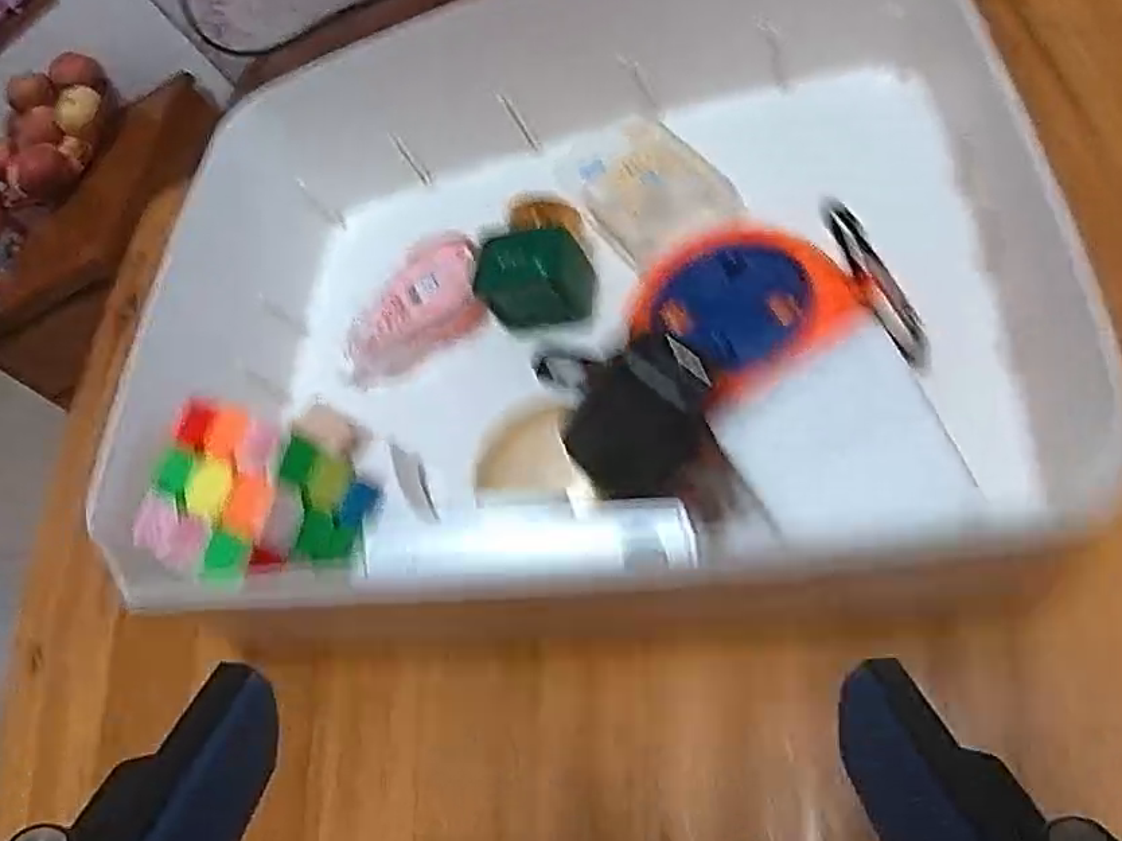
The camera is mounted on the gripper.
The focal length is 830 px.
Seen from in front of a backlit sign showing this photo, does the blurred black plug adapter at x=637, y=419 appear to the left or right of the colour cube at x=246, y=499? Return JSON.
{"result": "right"}
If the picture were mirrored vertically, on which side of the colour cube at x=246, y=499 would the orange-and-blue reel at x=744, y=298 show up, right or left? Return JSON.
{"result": "right"}
